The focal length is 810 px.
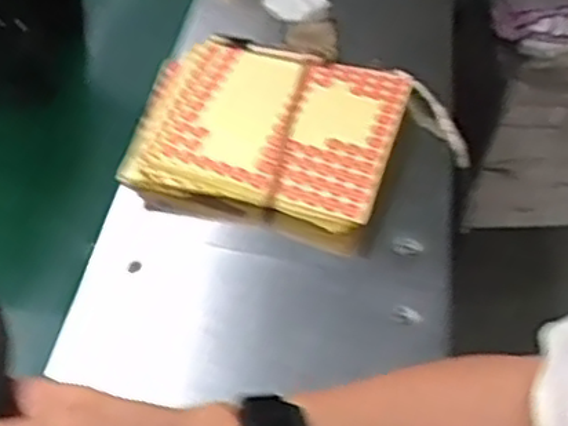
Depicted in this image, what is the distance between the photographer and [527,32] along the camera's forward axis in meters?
1.21

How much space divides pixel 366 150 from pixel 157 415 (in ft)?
0.99

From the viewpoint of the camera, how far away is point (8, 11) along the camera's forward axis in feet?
2.02

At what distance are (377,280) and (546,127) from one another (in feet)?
2.87

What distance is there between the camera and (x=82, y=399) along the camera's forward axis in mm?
370

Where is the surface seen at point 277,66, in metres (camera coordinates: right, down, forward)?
(-0.006, -0.125, 0.691)

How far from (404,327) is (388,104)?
20.0 cm

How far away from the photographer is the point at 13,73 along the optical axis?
0.66 metres

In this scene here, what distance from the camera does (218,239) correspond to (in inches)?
23.27

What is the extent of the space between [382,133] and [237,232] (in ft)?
0.46

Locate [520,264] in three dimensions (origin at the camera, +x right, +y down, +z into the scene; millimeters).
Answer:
(444, 96, 1584)

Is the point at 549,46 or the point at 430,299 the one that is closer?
the point at 430,299

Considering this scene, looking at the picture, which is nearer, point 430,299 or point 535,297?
point 430,299

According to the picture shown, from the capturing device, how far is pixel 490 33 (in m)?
1.25

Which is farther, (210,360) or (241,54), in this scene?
(241,54)

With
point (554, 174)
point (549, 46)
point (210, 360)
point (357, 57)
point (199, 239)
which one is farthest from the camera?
point (357, 57)

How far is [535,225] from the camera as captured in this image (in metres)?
1.51

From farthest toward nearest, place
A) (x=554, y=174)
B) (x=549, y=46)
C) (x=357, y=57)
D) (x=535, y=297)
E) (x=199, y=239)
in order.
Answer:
1. (x=357, y=57)
2. (x=535, y=297)
3. (x=554, y=174)
4. (x=549, y=46)
5. (x=199, y=239)

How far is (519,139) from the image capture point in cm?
135.9

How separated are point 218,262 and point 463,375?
7.36 inches

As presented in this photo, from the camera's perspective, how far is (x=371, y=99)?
66.6cm

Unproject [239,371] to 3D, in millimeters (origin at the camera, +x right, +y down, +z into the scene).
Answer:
(-29, 101, 515)

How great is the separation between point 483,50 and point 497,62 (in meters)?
0.03
